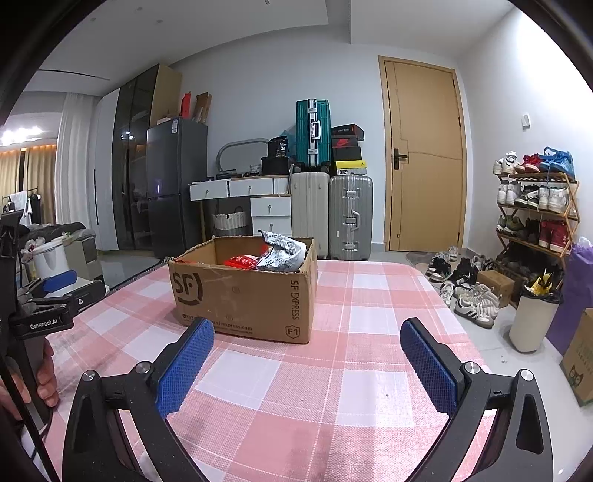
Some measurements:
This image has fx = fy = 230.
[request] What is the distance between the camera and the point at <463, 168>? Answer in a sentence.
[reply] From the viewpoint of this photo, the point at <463, 168> is 199 cm away.
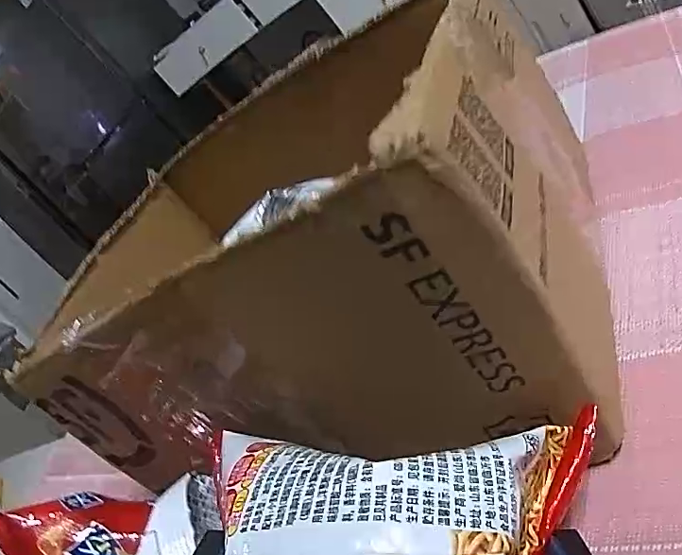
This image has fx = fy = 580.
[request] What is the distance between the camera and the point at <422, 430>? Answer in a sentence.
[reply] From the viewpoint of this photo, the point at <422, 430> is 14 cm away.
